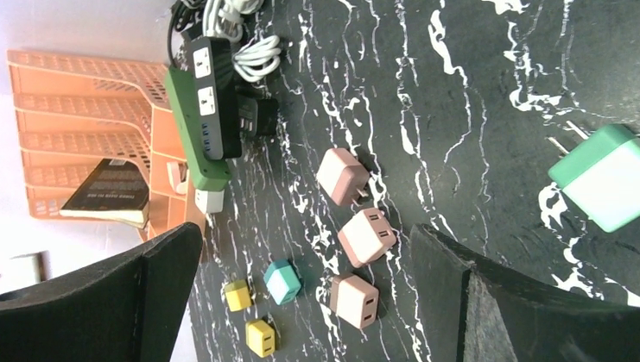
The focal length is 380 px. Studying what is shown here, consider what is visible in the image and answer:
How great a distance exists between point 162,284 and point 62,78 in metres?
0.798

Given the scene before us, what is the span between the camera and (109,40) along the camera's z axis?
2.403ft

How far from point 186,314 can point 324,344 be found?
57.2cm

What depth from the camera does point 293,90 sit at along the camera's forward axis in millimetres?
457

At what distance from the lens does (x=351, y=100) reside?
1.237ft

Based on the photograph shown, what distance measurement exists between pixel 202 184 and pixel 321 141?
18.7cm

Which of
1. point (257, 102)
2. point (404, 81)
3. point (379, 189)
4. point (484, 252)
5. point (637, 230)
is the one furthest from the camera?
point (257, 102)

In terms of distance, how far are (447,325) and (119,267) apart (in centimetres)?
9.1

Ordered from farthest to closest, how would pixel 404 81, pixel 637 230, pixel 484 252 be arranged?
pixel 404 81, pixel 484 252, pixel 637 230

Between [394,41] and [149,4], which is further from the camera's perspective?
[149,4]

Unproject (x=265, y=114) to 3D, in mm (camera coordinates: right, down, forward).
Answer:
(-69, -85, 478)

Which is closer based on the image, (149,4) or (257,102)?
(257,102)

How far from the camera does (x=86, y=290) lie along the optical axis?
3.13 inches

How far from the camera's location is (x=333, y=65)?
1.292 ft

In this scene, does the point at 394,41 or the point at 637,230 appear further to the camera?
the point at 394,41

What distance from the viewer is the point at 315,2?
40.8 cm

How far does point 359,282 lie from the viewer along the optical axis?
37.7cm

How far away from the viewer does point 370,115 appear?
35.9cm

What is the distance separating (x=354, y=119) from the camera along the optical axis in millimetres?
378

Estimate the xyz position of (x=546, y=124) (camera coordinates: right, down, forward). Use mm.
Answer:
(145, -36, 238)

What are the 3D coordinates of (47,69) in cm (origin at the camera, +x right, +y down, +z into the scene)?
(-50.2, -20.6, 68.8)

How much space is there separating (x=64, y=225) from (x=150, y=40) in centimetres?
46.0

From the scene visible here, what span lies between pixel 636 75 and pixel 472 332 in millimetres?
198
